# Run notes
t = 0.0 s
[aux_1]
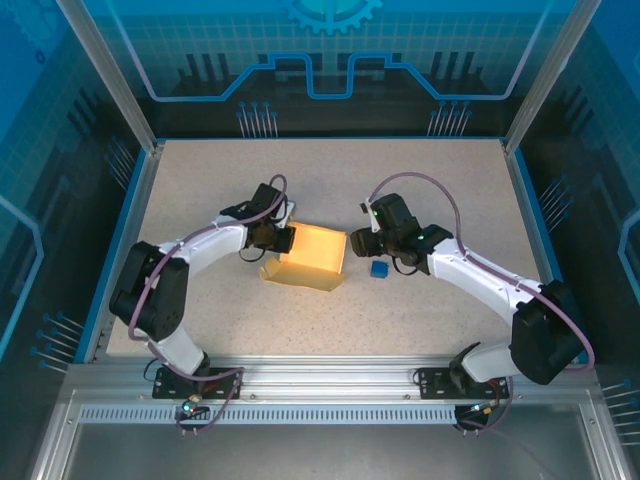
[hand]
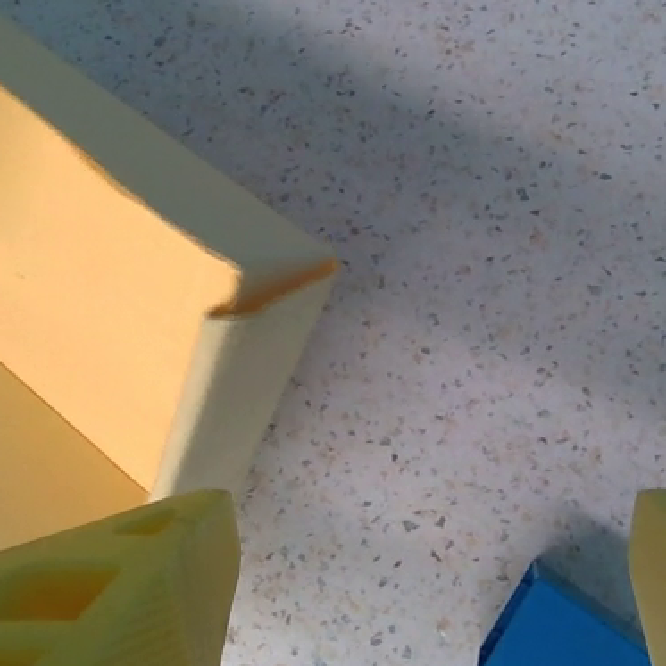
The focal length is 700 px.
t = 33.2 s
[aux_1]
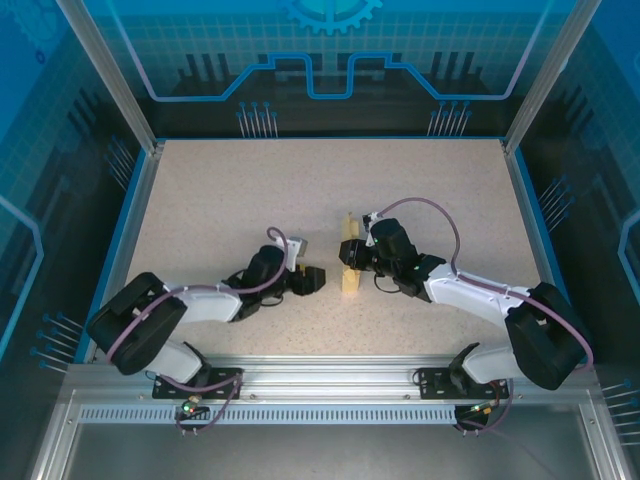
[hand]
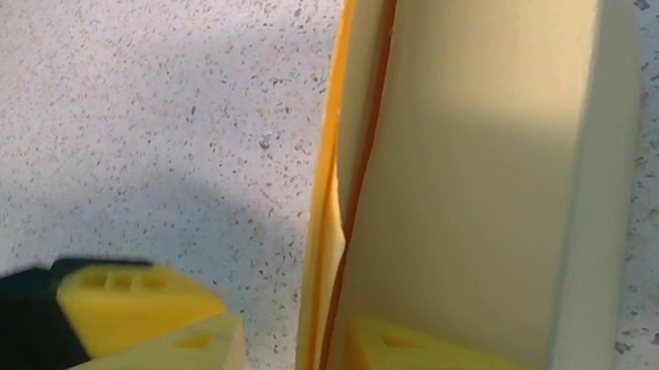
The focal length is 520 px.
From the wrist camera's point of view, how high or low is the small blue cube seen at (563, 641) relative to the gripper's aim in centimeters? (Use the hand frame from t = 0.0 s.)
The small blue cube seen at (563, 641) is 9.2 cm down.
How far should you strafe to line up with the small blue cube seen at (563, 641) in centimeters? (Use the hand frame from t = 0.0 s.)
I'd say 3.4 cm to the right.
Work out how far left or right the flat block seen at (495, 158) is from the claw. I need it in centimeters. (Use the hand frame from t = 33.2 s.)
Approximately 3.3 cm to the right.
